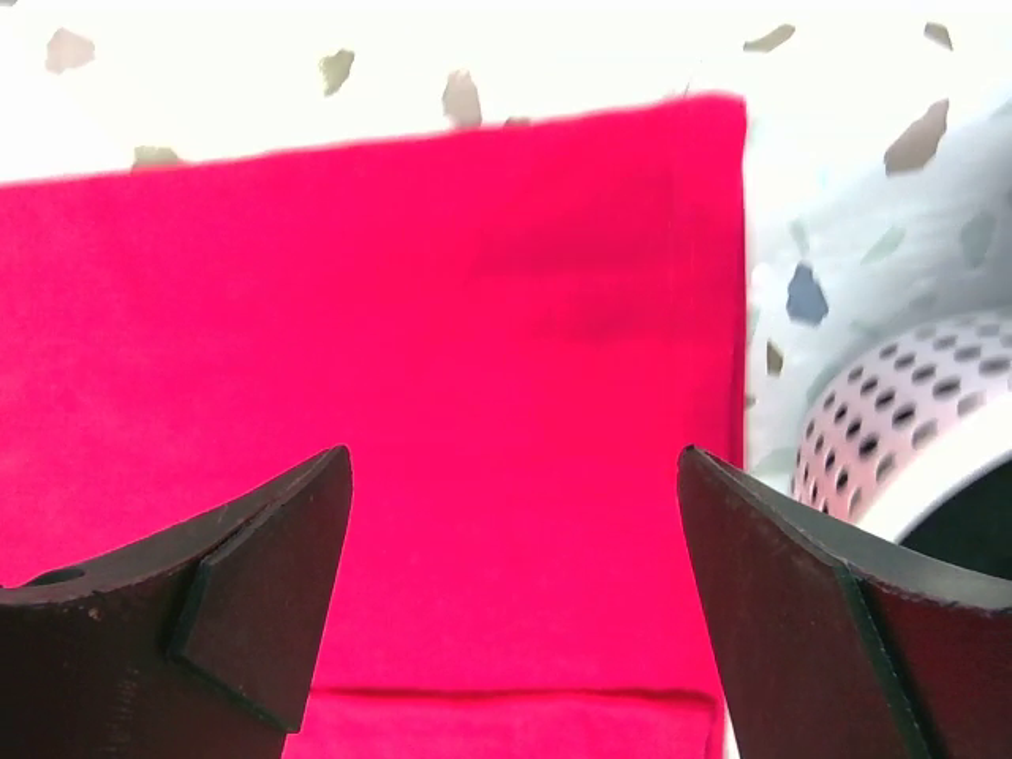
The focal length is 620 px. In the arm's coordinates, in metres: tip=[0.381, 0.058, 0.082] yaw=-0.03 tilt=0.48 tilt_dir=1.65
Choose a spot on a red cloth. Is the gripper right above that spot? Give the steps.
Red cloth: pixel (500, 312)
Spot straight below the gripper: (526, 359)
Gap right in the image ≈ -0.010 m
Gap up in the image ≈ 0.017 m
Image right, in the arm's axes = (cos(yaw), sin(yaw)) = (cos(-0.03), sin(-0.03)) = (1.000, -0.030)
Image up, in the arm's axes = (-sin(yaw), cos(yaw)) = (0.030, 1.000)
Move = gap right × image right + gap up × image up = -0.010 × (1.000, -0.030) + 0.017 × (0.030, 1.000) = (-0.009, 0.017) m
Target = tip + move = (0.381, 0.058) + (-0.009, 0.017) = (0.372, 0.075) m
Length of the move = √((-0.009)² + 0.017²) = 0.019 m
Lined up (within 0.02 m)? 0.019 < 0.02, so yes
